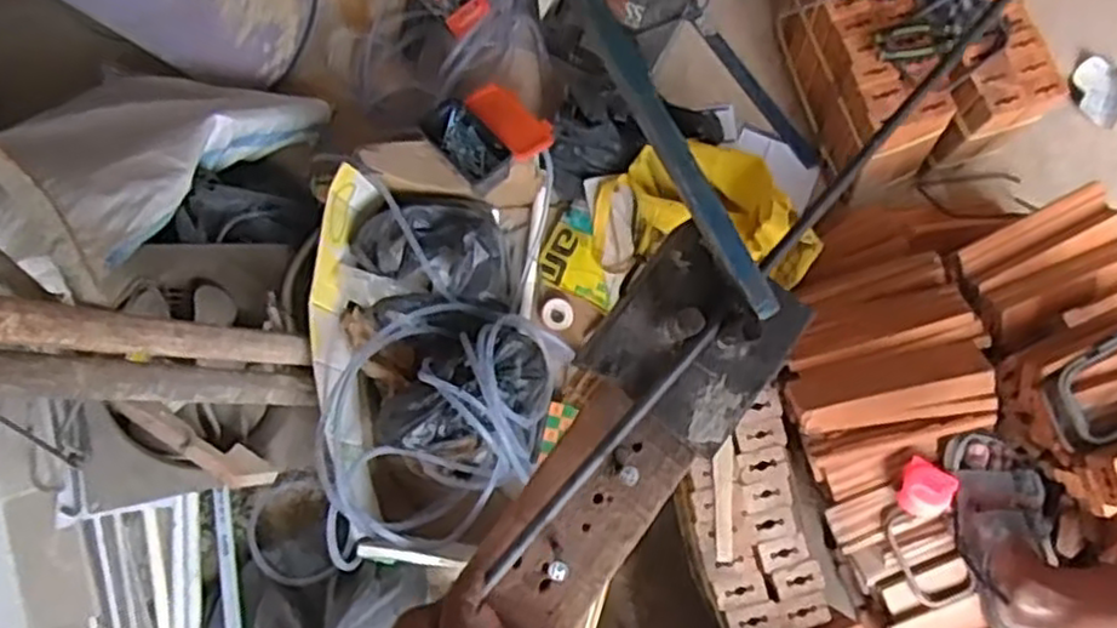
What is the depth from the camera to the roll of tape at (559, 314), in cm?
136.2
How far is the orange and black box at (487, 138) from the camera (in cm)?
126.5
